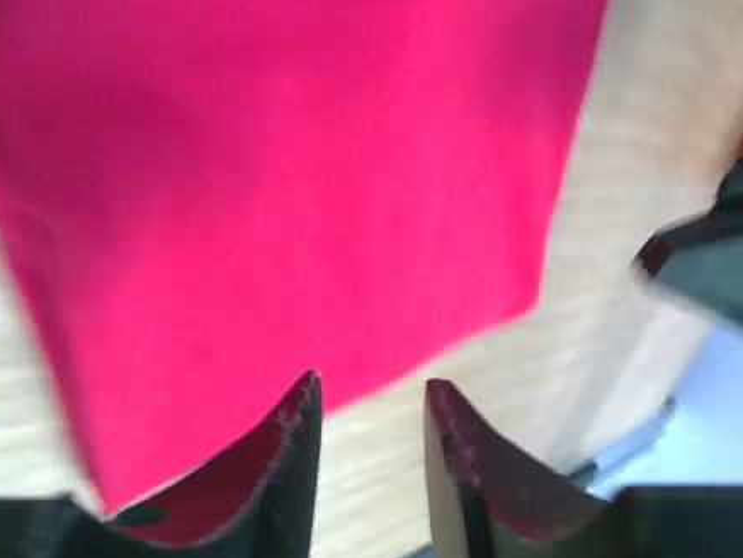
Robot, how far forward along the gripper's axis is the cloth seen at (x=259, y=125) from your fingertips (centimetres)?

7.5 cm

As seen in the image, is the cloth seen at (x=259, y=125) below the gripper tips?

no

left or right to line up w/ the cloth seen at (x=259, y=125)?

left

